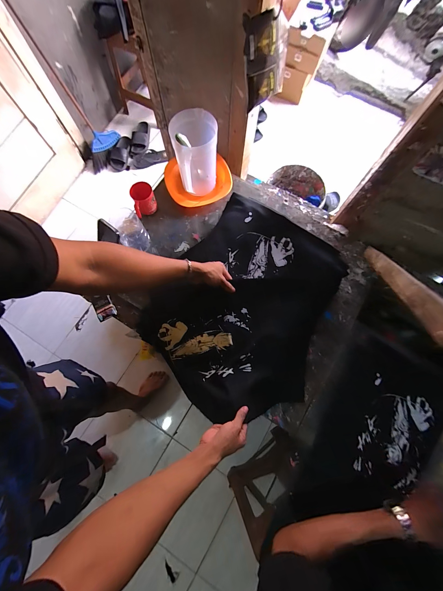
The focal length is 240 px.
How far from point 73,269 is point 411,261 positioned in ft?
3.337

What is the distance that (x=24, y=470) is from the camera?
0.301m

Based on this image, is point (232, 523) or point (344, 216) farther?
point (232, 523)

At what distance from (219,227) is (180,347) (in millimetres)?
367

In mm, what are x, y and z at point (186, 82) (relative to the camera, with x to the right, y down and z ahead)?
(-113, -675, 766)

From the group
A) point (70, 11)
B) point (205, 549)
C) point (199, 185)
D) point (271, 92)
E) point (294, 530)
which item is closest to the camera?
point (294, 530)

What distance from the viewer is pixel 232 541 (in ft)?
3.827

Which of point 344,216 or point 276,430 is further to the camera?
point 276,430

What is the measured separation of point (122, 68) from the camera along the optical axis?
185.3cm

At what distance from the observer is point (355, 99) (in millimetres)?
1938

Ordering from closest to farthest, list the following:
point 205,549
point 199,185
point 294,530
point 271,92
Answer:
point 294,530 → point 271,92 → point 199,185 → point 205,549

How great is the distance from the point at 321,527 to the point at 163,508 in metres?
0.393

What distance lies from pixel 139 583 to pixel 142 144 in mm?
2633

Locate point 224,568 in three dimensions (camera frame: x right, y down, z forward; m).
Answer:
(0.013, 1.320, 1.128)

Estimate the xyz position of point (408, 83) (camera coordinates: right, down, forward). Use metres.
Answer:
(1.464, -1.666, 1.931)

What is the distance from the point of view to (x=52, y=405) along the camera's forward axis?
1.582ft

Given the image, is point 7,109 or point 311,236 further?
point 7,109

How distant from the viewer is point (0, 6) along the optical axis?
1.062m

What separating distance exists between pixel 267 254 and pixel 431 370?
0.580m

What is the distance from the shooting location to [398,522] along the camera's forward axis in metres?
0.494

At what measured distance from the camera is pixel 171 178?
2.814 ft

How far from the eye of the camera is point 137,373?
131.7 cm

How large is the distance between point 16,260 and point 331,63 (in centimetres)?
271.3
